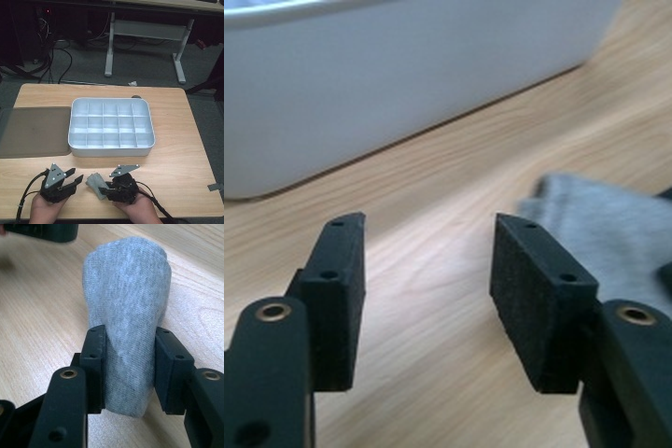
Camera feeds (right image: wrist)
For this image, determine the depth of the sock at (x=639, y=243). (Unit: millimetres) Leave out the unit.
140

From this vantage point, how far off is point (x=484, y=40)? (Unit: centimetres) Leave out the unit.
19.8

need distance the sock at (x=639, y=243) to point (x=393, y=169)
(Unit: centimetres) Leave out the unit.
10.9

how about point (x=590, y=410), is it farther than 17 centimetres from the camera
no

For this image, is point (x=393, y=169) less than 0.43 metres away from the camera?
yes

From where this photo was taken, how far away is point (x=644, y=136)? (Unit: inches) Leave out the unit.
10.1

